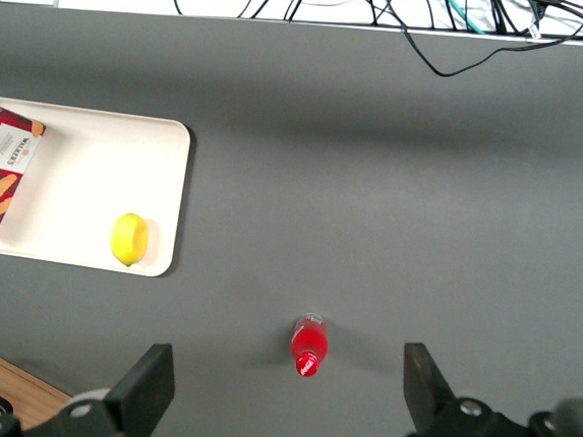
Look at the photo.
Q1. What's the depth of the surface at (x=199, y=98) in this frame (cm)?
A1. Its depth is about 68.0 cm.

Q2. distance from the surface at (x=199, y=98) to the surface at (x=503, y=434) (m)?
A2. Roughly 0.678 m.

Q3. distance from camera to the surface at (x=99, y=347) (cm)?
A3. I'd estimate 66.9 cm.

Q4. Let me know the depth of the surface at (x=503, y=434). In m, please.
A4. The depth is 0.088 m.

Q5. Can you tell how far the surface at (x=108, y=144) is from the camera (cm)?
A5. About 68.4 cm.

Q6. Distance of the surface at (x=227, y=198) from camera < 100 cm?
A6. Yes.

